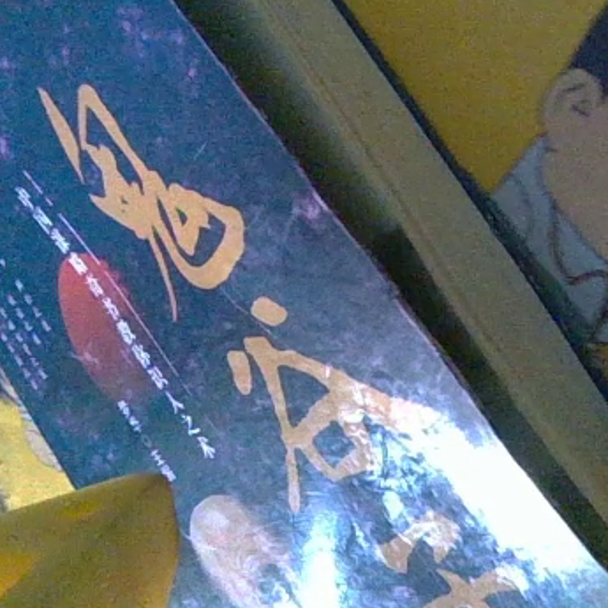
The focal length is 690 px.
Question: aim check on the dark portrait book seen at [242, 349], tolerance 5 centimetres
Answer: yes

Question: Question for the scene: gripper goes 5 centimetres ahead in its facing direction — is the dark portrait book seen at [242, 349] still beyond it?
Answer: no

